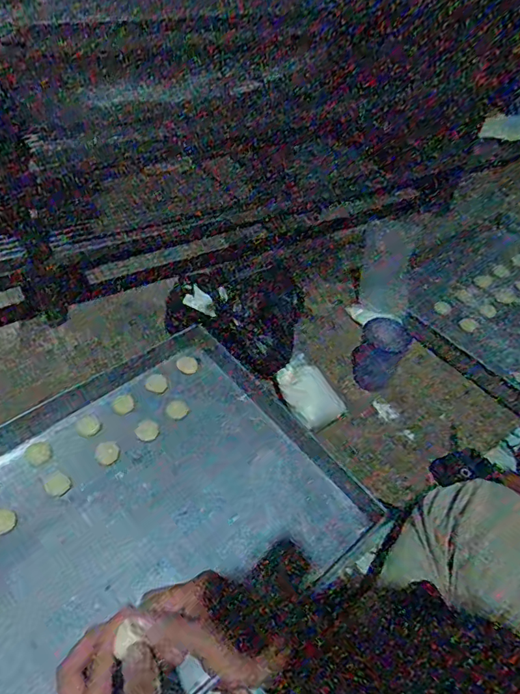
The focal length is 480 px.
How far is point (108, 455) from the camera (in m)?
0.69
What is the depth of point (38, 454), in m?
0.67
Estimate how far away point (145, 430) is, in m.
0.72
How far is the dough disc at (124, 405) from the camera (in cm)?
73.3
